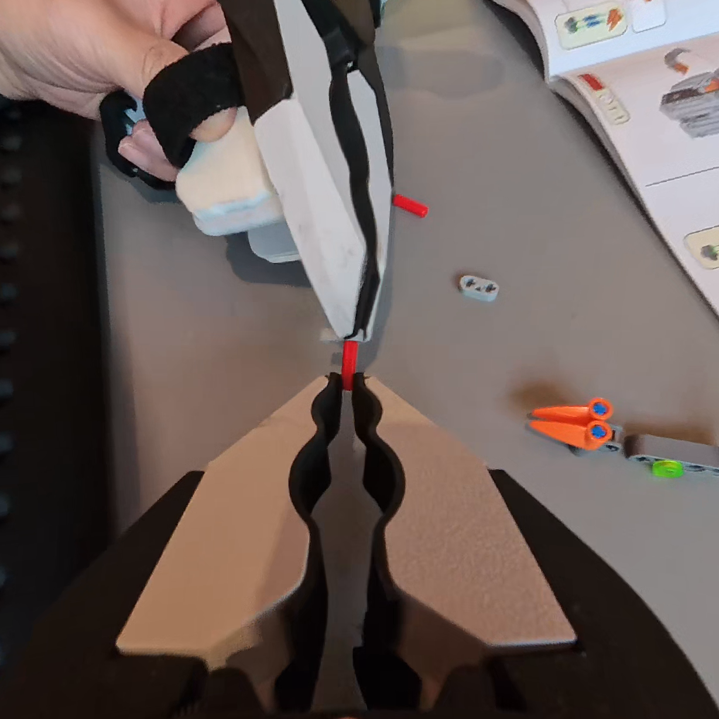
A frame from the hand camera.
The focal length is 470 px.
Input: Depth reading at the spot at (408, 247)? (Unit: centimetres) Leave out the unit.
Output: 21
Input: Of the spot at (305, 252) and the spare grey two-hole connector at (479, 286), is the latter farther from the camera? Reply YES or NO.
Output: YES.
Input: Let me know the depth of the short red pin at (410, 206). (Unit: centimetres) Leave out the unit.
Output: 22
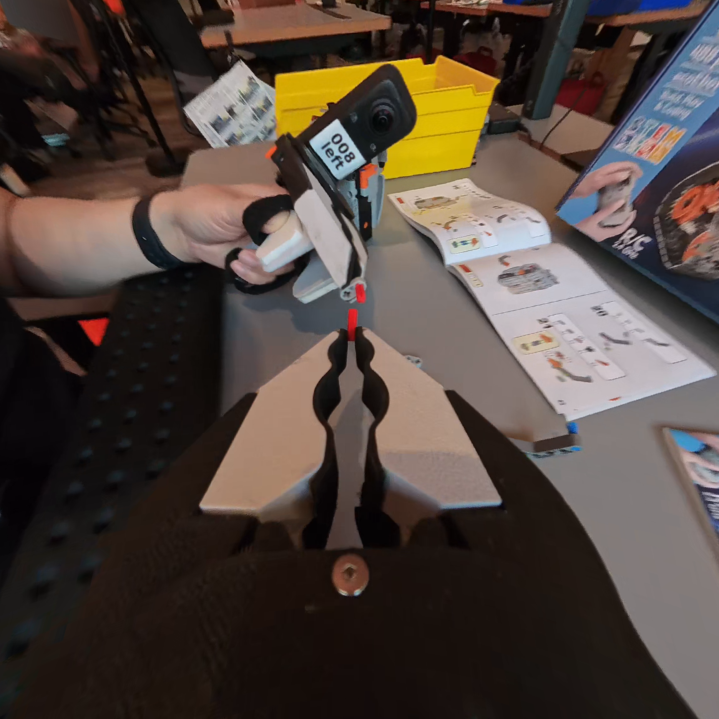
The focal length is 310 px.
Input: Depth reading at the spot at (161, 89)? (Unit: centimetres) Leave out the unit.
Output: 371
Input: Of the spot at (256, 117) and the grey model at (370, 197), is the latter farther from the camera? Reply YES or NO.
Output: NO.
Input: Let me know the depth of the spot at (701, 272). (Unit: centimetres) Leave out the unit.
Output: 24
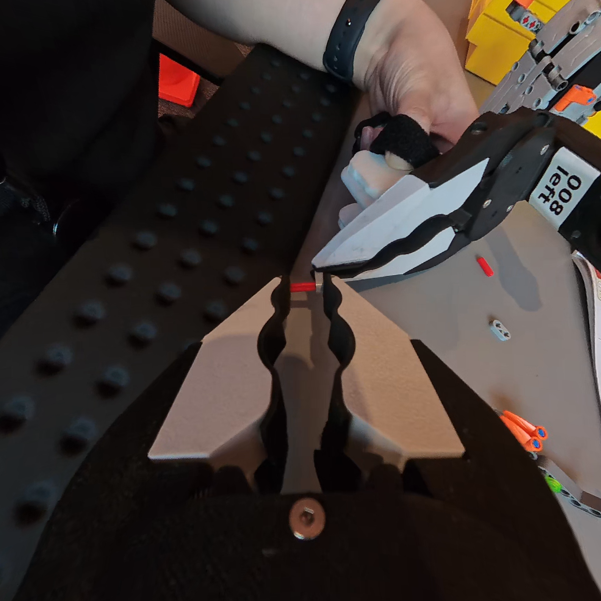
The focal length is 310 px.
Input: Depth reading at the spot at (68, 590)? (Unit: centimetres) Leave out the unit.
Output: 5
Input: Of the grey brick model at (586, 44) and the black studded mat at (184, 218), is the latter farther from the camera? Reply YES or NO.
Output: NO.
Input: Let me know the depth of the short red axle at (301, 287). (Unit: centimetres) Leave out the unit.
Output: 15
